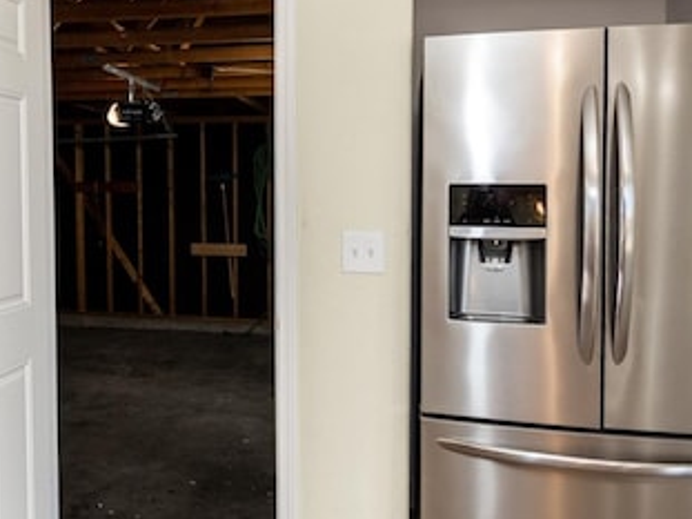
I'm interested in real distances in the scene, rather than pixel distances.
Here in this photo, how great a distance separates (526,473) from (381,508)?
0.45 metres

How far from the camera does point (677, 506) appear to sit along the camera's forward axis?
7.35ft

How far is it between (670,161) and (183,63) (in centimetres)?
436

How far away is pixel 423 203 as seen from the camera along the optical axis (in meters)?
2.30

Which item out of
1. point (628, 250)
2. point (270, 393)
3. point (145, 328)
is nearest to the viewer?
point (628, 250)

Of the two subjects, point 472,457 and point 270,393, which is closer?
point 472,457

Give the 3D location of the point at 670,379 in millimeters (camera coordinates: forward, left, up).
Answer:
(2248, -843, -322)

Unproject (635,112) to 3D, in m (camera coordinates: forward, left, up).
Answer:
(2.22, -0.74, 0.38)

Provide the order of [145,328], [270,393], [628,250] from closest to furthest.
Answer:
[628,250]
[270,393]
[145,328]

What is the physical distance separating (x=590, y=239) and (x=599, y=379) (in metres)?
0.38

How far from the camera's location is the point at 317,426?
2440 millimetres

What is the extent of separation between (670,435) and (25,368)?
6.20ft

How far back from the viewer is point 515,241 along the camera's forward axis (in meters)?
2.33

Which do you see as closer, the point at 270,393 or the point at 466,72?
the point at 466,72

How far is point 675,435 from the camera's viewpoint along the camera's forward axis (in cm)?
226

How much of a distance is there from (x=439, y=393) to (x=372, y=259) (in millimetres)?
438

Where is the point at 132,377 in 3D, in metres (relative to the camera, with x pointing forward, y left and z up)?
(6.58, 1.85, -1.02)

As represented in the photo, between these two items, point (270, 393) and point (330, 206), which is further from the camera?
point (270, 393)

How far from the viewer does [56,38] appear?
513 cm

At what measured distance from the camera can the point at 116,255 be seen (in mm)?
9178

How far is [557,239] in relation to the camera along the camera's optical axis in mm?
2257

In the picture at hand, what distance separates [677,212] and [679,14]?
4.17 feet

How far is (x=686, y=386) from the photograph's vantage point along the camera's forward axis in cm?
225
